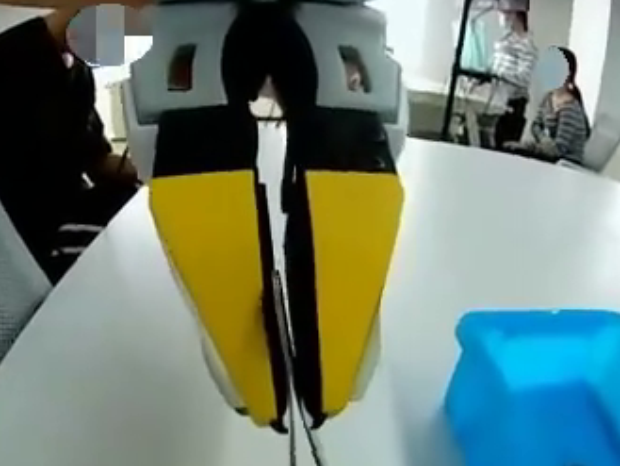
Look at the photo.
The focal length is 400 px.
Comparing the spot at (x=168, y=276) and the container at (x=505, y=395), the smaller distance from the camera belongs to the container at (x=505, y=395).
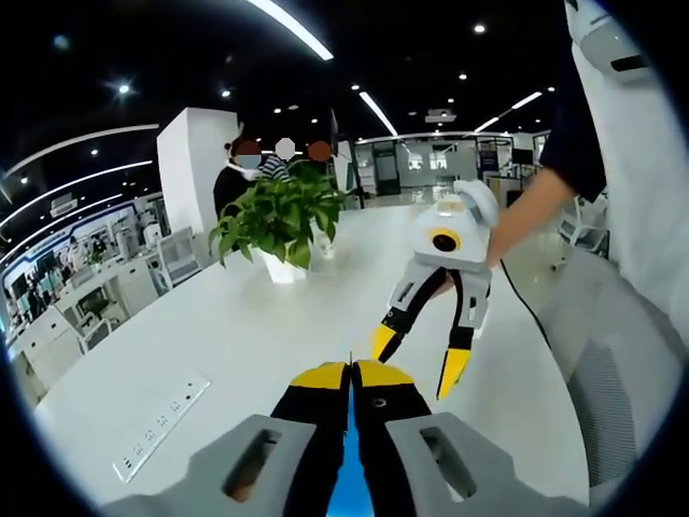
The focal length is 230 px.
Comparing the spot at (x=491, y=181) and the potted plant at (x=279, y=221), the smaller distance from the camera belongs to the potted plant at (x=279, y=221).
